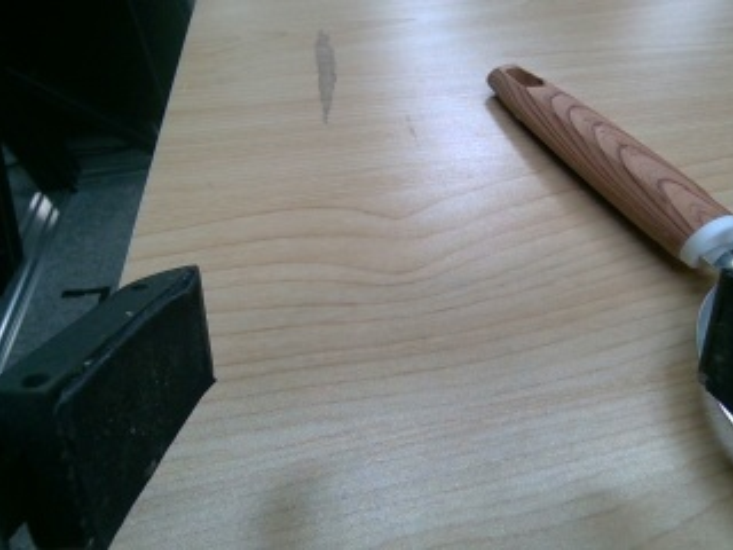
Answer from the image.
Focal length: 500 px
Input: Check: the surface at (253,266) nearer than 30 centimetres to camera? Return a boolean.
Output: True
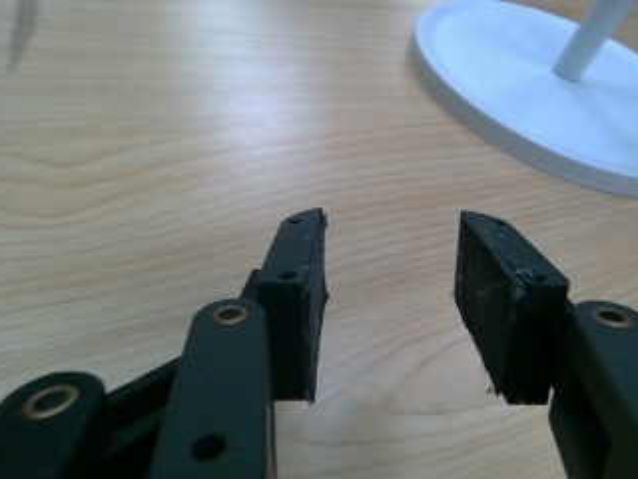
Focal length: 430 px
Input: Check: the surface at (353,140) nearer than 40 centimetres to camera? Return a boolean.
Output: True
